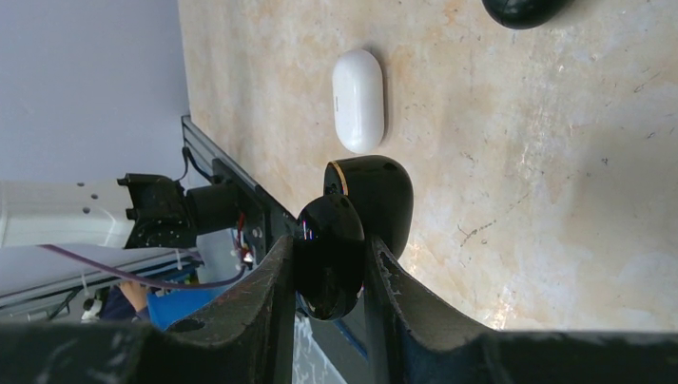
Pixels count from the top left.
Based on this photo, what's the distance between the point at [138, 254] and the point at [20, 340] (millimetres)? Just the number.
894

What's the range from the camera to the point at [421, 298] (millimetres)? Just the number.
88

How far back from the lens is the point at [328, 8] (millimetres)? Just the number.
300

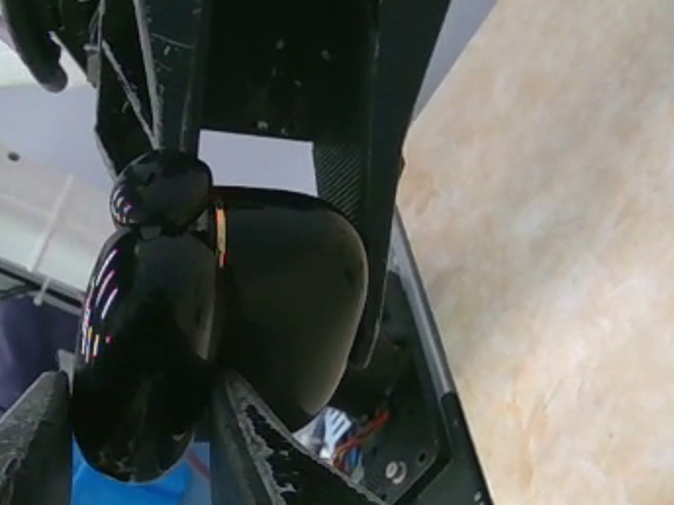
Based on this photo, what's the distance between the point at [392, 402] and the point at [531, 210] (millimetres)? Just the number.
151

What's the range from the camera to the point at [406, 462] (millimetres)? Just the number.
533

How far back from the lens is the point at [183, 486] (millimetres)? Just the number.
872

